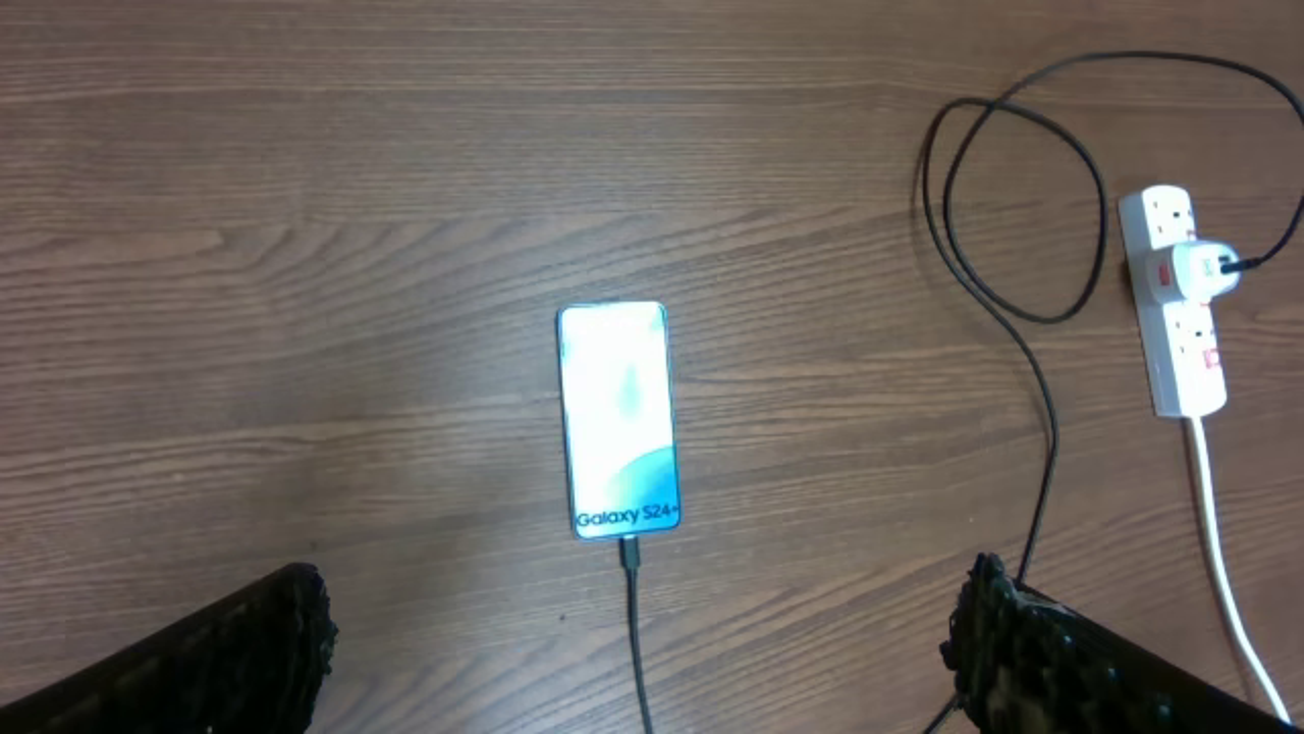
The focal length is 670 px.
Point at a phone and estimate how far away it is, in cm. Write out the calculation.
Pixel: (614, 335)
Edge pixels: (610, 302), (627, 536)
Size in the image = sqrt((627 - 610)^2 + (536 - 302)^2) = 235 px
True size ≈ 15.9 cm
Depth = focal length * true size / size in the image = 670 * 15.9 / 235 = 45.3 cm
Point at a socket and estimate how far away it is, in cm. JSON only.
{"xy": [1156, 213], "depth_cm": 58.3}
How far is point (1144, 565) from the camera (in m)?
0.581
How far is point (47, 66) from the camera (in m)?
0.383
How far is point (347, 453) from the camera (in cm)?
41.1
